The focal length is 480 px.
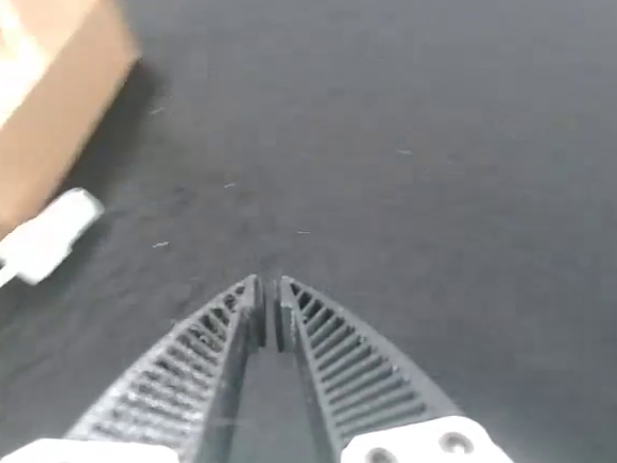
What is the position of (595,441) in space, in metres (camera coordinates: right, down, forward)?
(0.103, 0.076, 0.172)

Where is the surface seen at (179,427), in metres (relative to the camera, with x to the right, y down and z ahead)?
(-0.022, 0.034, 0.084)

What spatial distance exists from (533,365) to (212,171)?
0.172 metres

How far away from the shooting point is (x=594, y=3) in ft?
1.021

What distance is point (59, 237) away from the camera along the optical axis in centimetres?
22.3

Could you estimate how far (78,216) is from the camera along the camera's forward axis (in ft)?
0.750

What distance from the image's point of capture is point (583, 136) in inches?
9.83

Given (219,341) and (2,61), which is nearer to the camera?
(219,341)

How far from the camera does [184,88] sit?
285 mm

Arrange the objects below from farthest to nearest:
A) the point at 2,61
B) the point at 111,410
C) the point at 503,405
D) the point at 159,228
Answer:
the point at 2,61 > the point at 159,228 > the point at 503,405 > the point at 111,410

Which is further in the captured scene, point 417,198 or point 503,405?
point 417,198

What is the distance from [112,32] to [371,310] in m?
0.212

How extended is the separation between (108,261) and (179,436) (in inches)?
6.20

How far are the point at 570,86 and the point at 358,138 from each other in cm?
12.6

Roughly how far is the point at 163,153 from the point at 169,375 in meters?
0.185

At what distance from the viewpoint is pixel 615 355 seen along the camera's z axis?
188 millimetres

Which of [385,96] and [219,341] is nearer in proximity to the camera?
[219,341]

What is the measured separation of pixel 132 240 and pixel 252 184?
2.48 inches

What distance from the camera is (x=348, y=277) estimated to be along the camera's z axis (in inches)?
8.35

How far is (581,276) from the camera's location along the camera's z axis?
20.7 cm

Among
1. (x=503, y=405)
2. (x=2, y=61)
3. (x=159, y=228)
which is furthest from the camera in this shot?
(x=2, y=61)

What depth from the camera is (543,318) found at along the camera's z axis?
0.198m

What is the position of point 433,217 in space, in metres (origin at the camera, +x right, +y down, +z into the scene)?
(0.059, -0.007, 0.227)
